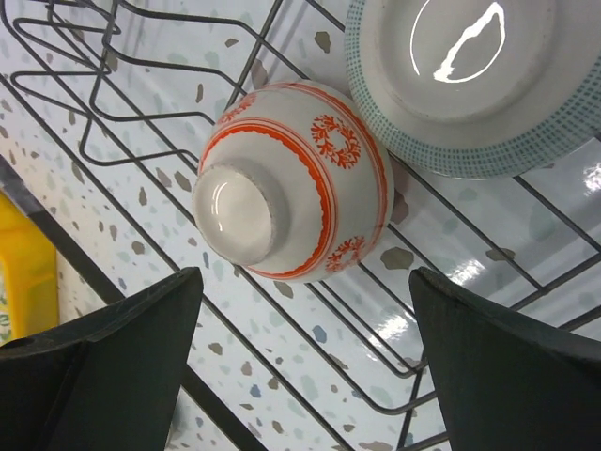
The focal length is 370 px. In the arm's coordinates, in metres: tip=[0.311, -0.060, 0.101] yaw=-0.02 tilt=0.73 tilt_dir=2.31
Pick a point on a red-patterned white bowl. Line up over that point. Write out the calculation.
Red-patterned white bowl: at (295, 192)
Spot straight below the gripper: (339, 249)
Error right in the picture ≈ -0.015 m
Error up in the picture ≈ 0.029 m
Picture right, in the arm's axes = (cos(yaw), sin(yaw)) = (cos(-0.02), sin(-0.02)) = (1.000, -0.020)
Picture up, in the arm's axes = (-sin(yaw), cos(yaw)) = (0.020, 1.000)
Move = error right × picture right + error up × picture up = -0.015 × (1.000, -0.020) + 0.029 × (0.020, 1.000) = (-0.014, 0.029) m
Target = tip + move = (0.311, -0.060) + (-0.014, 0.029) = (0.297, -0.031) m
Distance to move = √((-0.014)² + 0.029²) = 0.032 m
Lined up to begin with (within 0.02 m)? 0.032 ≥ 0.02, so no
